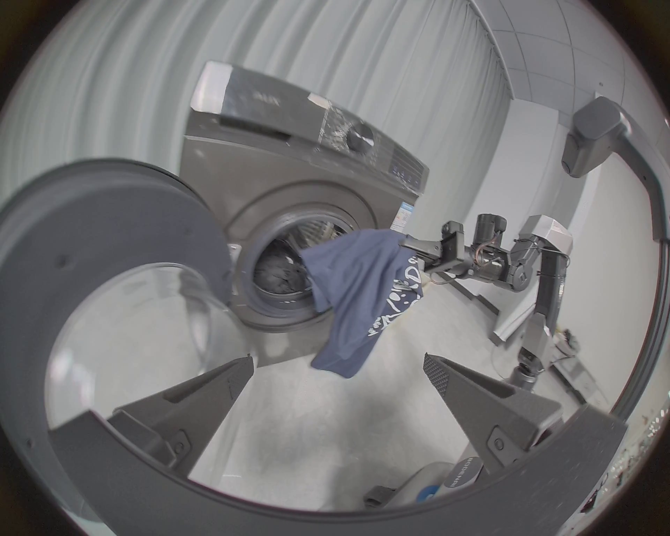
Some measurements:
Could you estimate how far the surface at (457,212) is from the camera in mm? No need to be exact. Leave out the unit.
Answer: 1882
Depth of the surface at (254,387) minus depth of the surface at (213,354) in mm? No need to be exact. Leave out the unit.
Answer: 262
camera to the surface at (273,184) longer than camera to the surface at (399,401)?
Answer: no
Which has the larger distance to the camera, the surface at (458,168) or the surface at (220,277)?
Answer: surface at (458,168)
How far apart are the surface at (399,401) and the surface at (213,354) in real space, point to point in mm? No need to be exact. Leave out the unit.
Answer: 794
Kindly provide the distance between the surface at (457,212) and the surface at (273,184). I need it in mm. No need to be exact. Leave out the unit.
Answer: 2309
